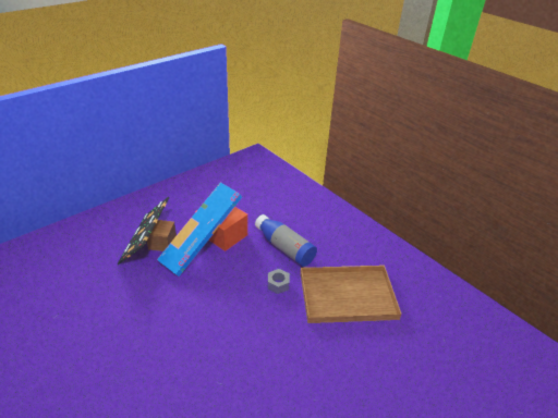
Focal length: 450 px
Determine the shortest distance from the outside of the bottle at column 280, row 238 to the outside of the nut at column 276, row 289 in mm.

35 millimeters

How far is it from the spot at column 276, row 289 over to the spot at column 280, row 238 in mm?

109 millimeters

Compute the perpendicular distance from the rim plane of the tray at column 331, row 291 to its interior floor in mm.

14 millimeters

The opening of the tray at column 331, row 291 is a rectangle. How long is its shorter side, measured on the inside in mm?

113 millimeters

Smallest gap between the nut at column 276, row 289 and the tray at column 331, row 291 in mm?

24 millimeters

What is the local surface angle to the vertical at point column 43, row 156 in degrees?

0 degrees

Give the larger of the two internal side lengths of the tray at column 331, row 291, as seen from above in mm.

159 millimeters

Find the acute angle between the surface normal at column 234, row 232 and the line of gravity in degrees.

90 degrees

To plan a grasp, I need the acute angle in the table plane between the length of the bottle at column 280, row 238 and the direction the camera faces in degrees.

46 degrees

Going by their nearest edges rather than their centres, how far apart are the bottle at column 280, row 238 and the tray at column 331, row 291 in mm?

8 millimeters

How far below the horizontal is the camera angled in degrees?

39 degrees

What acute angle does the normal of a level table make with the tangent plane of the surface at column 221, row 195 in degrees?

62 degrees

